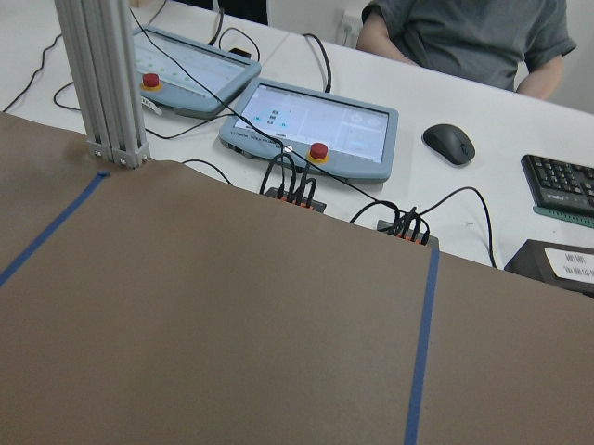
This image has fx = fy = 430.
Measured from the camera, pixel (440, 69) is 1215 mm away.
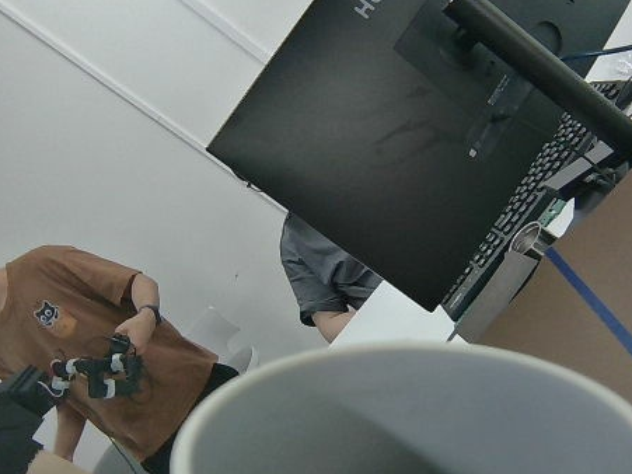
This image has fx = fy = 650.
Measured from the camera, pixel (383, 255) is 721 mm away.
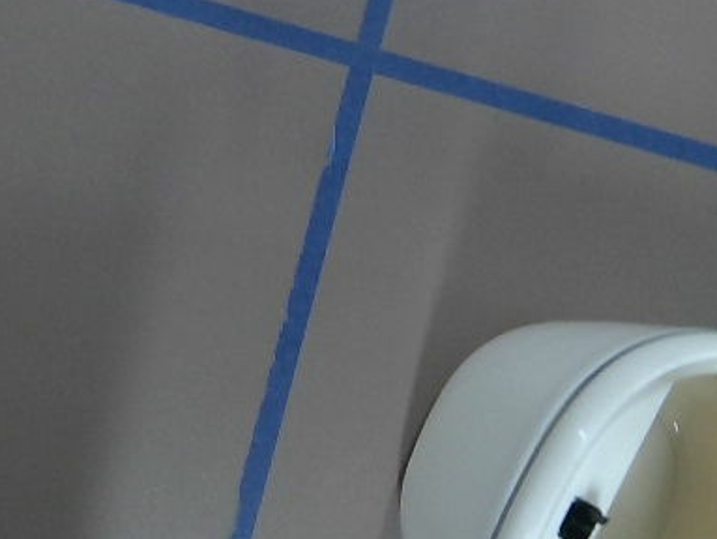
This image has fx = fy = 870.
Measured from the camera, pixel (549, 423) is 246 mm away.
